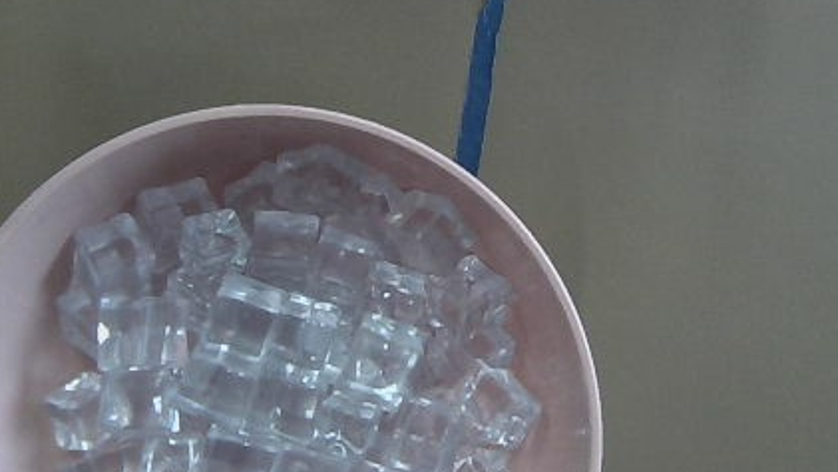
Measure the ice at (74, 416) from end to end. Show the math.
True size ≈ 2.4 cm
Endpoints: (72, 382), (77, 451)
Apparent size = √((77 − 72)² + (451 − 382)²) = 69 px
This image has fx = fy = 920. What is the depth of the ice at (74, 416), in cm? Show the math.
Distance = focal length × true size / apparent size = 920 × 2.4 / 69 = 32.0 cm
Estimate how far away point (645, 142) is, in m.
0.37
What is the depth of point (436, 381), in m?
0.33
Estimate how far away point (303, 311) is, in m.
0.31
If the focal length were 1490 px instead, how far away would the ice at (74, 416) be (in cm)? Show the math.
Distance = focal length × true size / apparent size = 1490 × 2.4 / 69 = 51.8 cm
